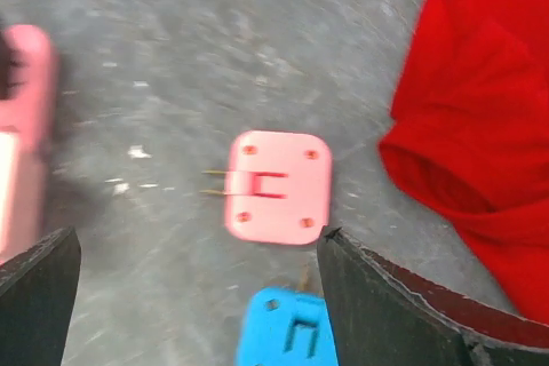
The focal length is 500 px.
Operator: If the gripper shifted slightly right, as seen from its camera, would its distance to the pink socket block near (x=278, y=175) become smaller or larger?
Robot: Smaller.
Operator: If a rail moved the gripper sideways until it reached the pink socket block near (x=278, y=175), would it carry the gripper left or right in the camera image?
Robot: Right.
